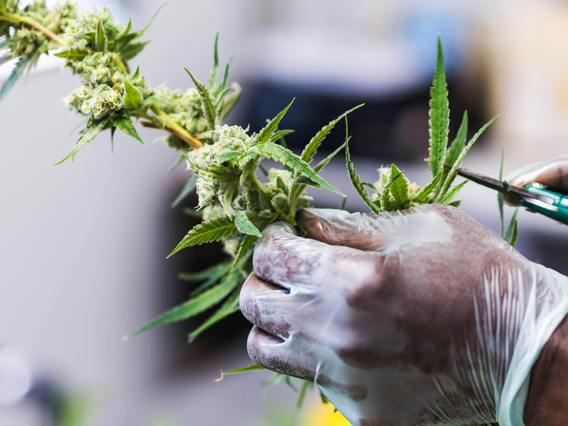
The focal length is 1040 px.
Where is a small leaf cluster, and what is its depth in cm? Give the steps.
Location: (439, 159)
Endpoints: (389, 210), (442, 41)
Span in the image = sqrt((442 - 389)**2 + (210 - 41)**2) = 177 px
True span ~ 6.6 cm
Distance = focal length * true span / span in the image = 1040 * 6.6 / 177 = 38.8 cm
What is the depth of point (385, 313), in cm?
36.6
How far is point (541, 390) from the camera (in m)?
0.37
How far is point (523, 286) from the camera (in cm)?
37.3
